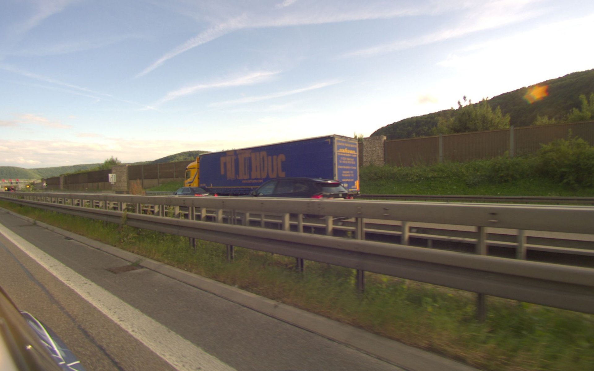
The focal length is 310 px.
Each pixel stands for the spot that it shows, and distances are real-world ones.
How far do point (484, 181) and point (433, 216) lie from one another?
22226 millimetres

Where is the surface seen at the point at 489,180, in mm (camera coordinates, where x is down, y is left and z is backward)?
(-269, -13750, -21501)

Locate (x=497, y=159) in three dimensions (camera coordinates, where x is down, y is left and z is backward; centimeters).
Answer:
(-183, -1572, -2361)

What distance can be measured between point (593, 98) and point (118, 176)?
72.1 metres

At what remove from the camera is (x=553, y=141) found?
21813 millimetres

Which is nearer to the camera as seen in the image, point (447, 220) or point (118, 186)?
point (447, 220)

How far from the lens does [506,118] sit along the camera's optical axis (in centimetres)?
2470

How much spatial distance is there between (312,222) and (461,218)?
11.1ft

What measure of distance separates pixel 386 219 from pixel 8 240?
36.7 feet

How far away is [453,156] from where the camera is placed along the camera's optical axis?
25.9 metres

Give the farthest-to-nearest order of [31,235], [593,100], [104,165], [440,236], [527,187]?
[104,165]
[593,100]
[527,187]
[31,235]
[440,236]

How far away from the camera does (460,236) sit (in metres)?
4.36

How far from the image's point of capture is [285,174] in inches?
755

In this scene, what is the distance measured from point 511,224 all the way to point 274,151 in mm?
17561

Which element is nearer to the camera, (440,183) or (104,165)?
(440,183)

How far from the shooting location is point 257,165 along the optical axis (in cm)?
2090

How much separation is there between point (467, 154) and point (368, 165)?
561 inches

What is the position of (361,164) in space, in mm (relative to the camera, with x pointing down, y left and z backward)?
(-999, -3497, -15622)

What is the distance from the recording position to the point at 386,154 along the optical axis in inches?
687

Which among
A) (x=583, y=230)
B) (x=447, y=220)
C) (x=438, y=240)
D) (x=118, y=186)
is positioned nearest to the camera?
(x=583, y=230)

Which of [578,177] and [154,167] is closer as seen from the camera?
[578,177]

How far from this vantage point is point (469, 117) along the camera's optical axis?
2678cm

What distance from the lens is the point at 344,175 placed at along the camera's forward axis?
16319 millimetres
